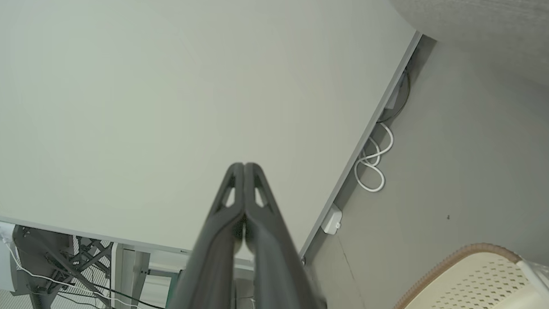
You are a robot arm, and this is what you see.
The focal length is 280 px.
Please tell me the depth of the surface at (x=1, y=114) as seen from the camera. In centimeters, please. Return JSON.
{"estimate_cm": 62.1}
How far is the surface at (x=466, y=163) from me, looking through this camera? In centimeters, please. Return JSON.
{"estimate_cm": 57.5}
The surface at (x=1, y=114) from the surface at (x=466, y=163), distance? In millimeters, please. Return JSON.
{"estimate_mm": 1096}
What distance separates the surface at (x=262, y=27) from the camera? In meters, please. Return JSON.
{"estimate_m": 0.629}
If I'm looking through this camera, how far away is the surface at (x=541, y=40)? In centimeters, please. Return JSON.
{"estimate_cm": 19.4}
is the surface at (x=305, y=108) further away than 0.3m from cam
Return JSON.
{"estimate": true}
